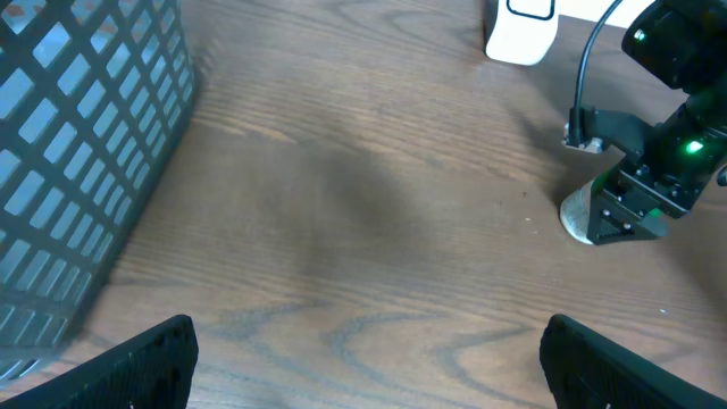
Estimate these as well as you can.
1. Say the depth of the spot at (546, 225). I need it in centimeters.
Approximately 44.8 centimeters.
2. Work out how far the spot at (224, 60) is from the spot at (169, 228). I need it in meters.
Approximately 0.234 meters.
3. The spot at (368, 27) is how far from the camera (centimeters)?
Approximately 53.8 centimeters.
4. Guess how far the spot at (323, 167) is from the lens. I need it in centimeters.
Approximately 43.2 centimeters.
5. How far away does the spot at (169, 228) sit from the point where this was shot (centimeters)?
Approximately 37.6 centimeters.
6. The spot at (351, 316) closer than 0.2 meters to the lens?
Nope.
